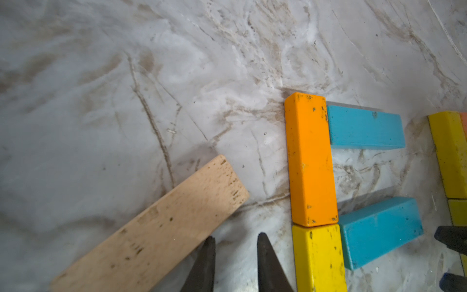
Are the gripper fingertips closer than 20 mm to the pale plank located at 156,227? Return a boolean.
False

